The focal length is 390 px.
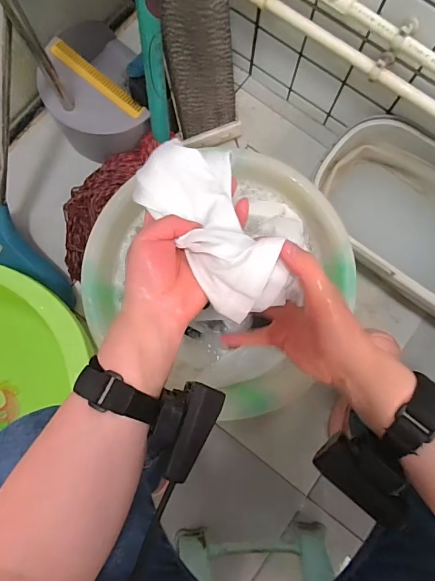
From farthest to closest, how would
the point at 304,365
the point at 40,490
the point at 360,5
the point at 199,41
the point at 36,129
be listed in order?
1. the point at 36,129
2. the point at 199,41
3. the point at 360,5
4. the point at 304,365
5. the point at 40,490

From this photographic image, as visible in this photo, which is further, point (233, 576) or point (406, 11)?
point (233, 576)

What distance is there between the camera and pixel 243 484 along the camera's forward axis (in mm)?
751

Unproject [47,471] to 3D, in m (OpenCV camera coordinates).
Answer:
(-0.112, 0.120, 0.264)

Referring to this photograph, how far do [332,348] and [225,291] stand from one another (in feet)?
0.306

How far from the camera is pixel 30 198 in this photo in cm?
80.7

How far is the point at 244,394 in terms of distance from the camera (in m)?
0.656

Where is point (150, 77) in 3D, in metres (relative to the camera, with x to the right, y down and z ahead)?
(-0.104, -0.329, 0.597)

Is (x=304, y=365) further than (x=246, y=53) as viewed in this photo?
No

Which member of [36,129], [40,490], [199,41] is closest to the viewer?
[40,490]

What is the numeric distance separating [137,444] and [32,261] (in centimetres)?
56.2

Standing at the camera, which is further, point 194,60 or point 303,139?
point 303,139

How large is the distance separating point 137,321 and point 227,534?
61.0cm

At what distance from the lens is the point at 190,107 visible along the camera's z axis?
0.718 metres

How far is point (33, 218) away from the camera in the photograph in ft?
2.611

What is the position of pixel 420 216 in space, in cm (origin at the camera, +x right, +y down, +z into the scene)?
(41.4, -15.1, 78.9)

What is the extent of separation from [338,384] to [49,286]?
59.7 cm

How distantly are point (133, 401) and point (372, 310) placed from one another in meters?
0.616

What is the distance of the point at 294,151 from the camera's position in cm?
81.8

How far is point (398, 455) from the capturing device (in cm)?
28.0

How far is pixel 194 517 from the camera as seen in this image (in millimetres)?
734

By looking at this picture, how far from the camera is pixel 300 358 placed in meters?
0.337

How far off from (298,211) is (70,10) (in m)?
0.564
